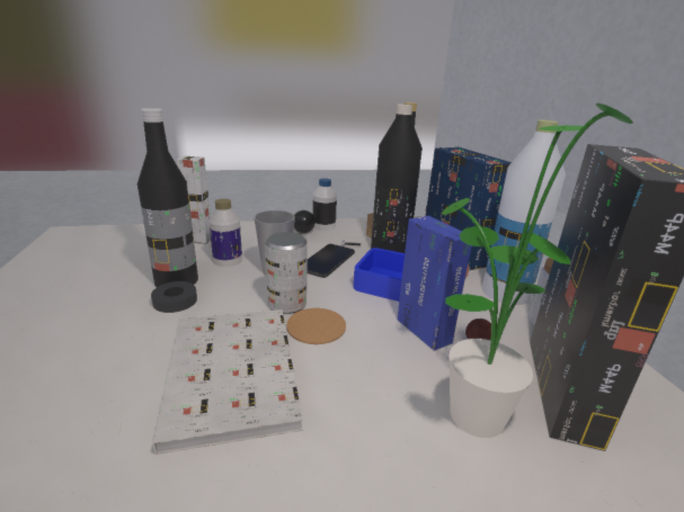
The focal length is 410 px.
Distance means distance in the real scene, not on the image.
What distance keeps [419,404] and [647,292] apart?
0.893 ft

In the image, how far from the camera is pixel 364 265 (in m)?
0.778

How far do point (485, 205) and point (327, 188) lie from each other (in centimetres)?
37.4

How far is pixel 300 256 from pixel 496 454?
370 mm

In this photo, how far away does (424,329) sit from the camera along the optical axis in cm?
60.8

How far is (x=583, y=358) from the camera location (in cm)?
41.4

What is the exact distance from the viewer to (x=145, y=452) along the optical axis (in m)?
0.427

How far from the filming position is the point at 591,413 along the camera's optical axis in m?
0.437

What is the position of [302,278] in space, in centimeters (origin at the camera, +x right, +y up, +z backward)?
(-6.3, -3.6, -65.4)

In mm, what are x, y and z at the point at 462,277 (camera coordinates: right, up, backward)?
(167, -30, -563)

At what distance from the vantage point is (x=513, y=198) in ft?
2.173

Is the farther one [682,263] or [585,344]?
[585,344]

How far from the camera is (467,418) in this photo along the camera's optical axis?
0.455 meters

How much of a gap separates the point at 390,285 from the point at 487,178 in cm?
27.5

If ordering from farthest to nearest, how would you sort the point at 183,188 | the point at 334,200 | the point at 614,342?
1. the point at 334,200
2. the point at 183,188
3. the point at 614,342

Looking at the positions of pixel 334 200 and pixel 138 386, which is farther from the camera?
pixel 334 200

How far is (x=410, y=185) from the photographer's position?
0.811m
